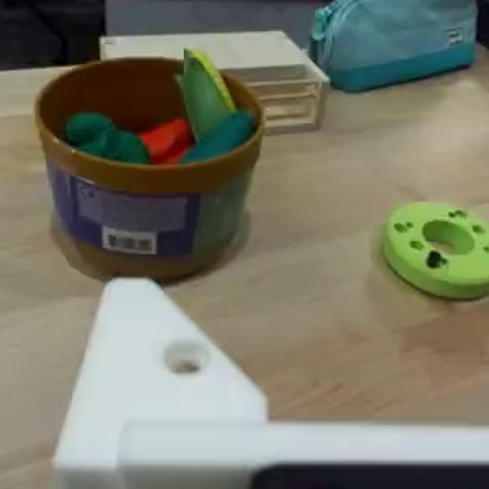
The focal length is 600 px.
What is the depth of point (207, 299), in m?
0.38
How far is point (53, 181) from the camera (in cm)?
34.9
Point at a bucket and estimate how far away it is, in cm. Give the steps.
Position in the image: (146, 217)
Edge pixels: (48, 168), (251, 168)
Size in pixels = 251 − 48 = 203 px
Real size ≈ 11.6 cm
Distance = focal length × real size ÷ size in pixels = 600 × 11.6 ÷ 203 = 34.3 cm
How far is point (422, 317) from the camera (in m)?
0.39
